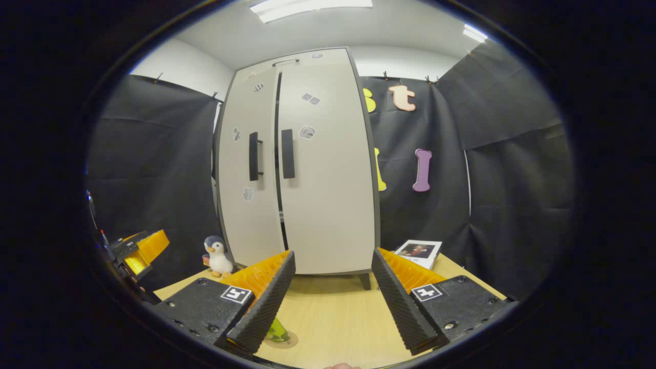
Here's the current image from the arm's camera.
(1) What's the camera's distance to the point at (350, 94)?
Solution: 0.422 m.
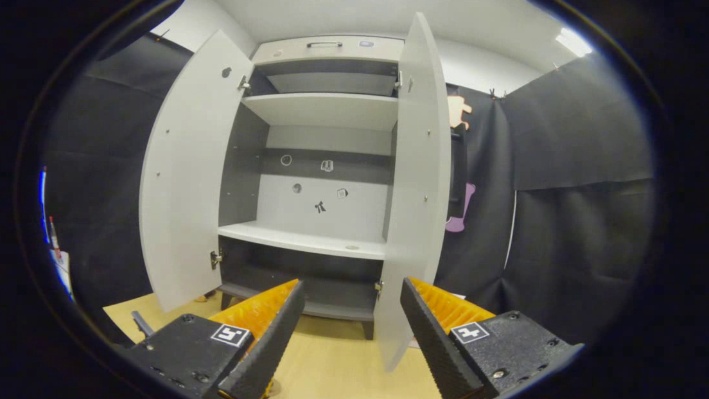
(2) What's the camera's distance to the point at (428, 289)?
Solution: 0.122 m.
